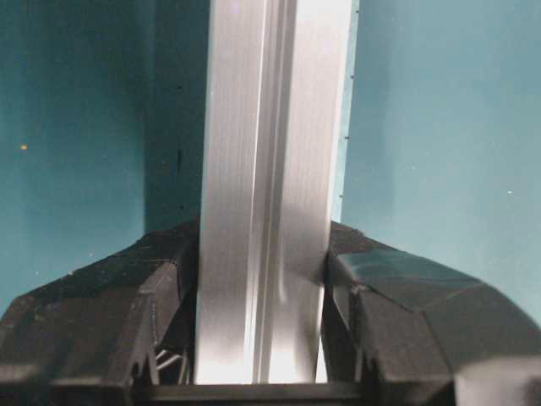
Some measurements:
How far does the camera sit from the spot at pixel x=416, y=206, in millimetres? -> 183 millimetres
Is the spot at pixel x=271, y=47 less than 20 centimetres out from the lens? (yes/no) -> Yes
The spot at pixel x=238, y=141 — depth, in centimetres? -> 11.7 centimetres
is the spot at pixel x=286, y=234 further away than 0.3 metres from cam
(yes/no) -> No
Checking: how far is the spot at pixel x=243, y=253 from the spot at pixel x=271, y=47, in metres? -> 0.045 metres
